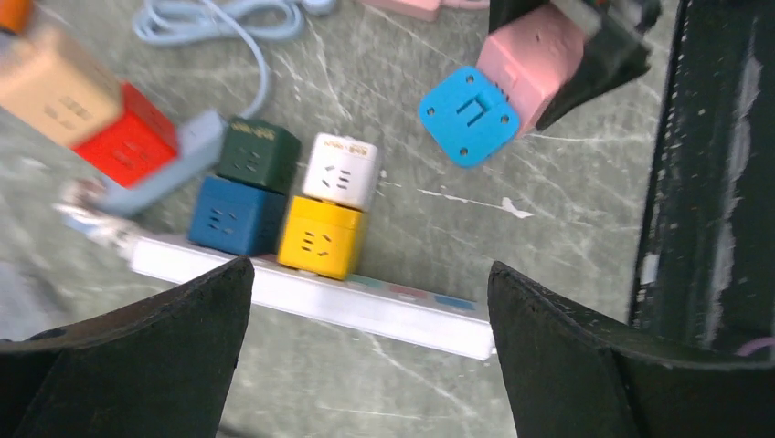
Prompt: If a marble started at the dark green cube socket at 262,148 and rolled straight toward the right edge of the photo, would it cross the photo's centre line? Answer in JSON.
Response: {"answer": "yes"}

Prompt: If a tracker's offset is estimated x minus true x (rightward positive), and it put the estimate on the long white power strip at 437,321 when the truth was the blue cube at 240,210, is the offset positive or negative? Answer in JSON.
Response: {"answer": "positive"}

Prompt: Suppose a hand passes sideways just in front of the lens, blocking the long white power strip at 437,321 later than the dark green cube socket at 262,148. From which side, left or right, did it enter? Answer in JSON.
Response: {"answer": "left"}

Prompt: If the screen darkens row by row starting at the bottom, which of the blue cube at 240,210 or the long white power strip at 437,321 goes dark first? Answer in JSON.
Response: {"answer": "the long white power strip"}

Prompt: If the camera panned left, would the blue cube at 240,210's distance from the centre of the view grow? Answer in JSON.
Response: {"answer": "no"}

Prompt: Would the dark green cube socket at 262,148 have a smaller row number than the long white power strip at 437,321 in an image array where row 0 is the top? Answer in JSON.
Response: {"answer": "yes"}

